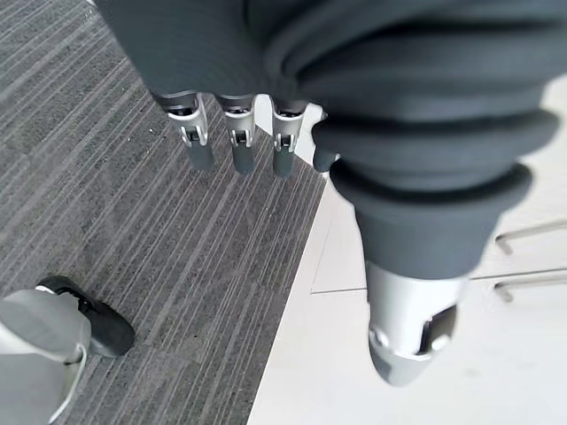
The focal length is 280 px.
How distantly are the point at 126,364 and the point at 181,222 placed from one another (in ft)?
0.964

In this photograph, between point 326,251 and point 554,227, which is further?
point 326,251

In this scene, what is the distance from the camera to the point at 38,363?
233mm

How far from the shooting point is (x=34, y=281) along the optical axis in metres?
0.473

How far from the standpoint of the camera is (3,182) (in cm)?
48.8

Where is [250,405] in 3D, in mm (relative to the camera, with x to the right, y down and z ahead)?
(-79, 381, 591)

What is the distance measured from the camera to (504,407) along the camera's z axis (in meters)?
0.247

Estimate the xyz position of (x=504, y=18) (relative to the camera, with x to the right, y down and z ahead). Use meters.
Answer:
(0.029, -0.028, 0.035)

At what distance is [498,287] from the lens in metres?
0.303

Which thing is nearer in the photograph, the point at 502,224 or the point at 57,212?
the point at 502,224

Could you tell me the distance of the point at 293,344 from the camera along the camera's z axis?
1.920 ft

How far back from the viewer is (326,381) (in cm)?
45.5

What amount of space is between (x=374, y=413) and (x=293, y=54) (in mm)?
421

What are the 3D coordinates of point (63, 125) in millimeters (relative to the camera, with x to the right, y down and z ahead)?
(-459, -214, 559)

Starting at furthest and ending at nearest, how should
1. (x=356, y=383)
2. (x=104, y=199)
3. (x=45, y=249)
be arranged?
(x=104, y=199) > (x=45, y=249) > (x=356, y=383)

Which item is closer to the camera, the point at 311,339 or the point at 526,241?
the point at 526,241

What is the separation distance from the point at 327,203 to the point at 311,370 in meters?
0.458

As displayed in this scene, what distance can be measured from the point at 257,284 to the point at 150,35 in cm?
63.4

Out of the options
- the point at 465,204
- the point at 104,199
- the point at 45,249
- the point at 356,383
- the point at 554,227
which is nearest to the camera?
the point at 465,204

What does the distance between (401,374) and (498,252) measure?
0.324 meters

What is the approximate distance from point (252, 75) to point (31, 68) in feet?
2.528

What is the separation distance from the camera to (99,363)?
48.5 cm

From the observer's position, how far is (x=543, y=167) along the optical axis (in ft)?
1.066
